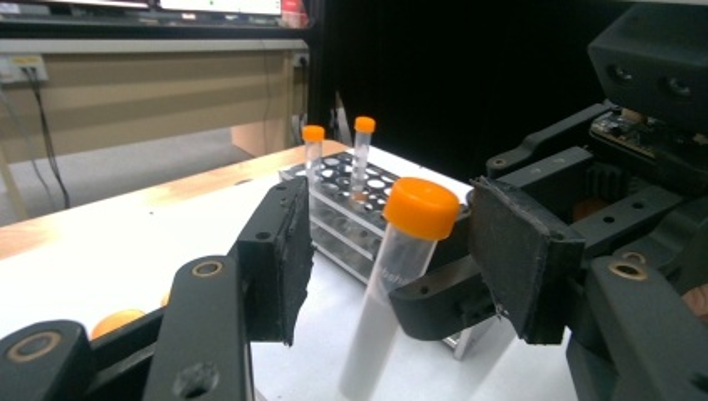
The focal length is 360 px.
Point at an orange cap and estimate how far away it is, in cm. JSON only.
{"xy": [421, 208], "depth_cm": 10.2}
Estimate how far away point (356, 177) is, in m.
0.391
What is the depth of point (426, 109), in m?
1.291
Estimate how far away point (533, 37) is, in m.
0.988
